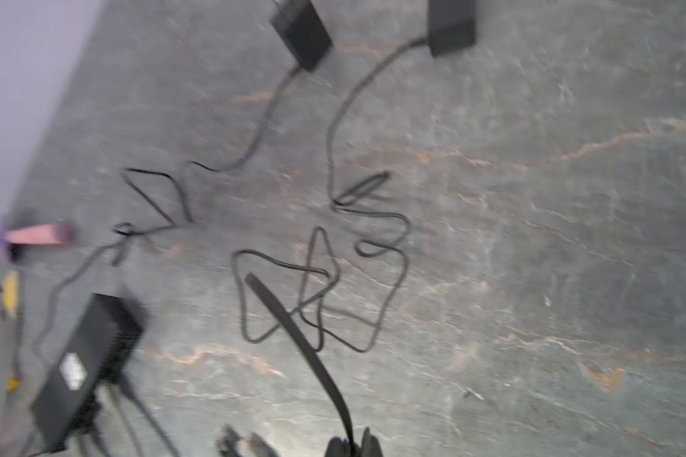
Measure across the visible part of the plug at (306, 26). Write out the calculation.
Actual span ≈ 3.9 cm
Opposite edges: (284, 42), (319, 18)
Span in the image = √((319 − 284)² + (42 − 18)²) = 42 px
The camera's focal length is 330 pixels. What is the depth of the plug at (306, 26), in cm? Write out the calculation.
Depth = focal length × actual span ÷ span in the image = 330 × 3.9 ÷ 42 = 30.6 cm
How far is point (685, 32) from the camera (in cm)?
20.6
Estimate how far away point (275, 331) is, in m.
0.280
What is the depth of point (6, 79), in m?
0.524
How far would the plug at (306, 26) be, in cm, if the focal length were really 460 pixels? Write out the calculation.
Depth = focal length × actual span ÷ span in the image = 460 × 3.9 ÷ 42 = 42.7 cm
